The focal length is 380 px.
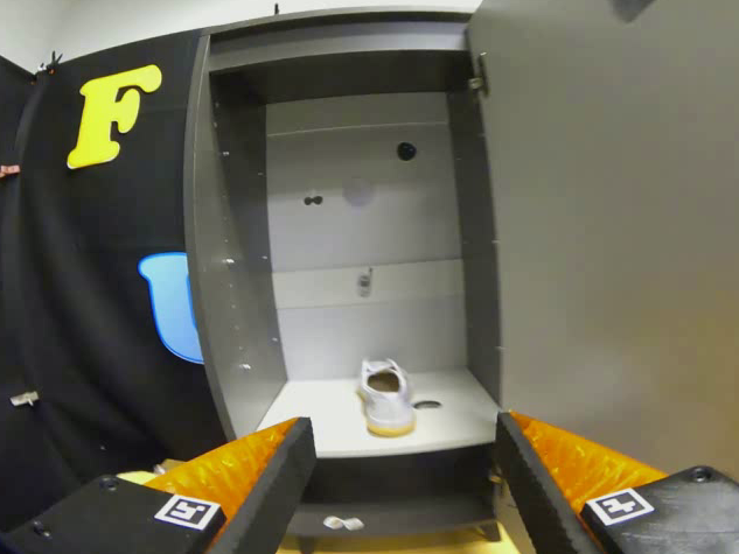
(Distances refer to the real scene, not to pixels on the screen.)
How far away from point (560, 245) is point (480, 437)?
11.89 inches

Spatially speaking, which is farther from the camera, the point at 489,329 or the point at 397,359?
the point at 397,359

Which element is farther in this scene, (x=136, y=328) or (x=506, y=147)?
(x=136, y=328)

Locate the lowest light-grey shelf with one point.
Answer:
(316, 413)

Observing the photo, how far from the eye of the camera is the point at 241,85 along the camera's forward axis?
495 millimetres

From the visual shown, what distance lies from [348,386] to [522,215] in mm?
457

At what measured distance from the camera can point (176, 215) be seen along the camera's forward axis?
32.49 inches

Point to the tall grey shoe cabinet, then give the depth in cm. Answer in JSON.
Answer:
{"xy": [353, 244], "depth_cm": 68.5}

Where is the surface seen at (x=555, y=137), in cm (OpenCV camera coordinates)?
(15.7, -13.7, 27.9)

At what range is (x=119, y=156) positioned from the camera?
788mm

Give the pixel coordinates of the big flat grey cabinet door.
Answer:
[666,197]

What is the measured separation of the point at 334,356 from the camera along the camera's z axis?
70.1cm

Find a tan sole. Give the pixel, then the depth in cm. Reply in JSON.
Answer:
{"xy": [392, 430], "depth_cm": 45.6}

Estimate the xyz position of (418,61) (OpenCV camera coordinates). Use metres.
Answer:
(0.059, -0.336, 0.440)

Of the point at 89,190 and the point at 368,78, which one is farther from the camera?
the point at 89,190

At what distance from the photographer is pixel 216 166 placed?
1.485ft

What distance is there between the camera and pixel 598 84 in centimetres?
20.2

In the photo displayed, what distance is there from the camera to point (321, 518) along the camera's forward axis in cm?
50.4

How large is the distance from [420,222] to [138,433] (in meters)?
0.960

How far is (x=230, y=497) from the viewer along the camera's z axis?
0.092 meters

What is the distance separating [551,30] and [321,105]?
0.510m

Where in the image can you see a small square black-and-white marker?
(186, 511)
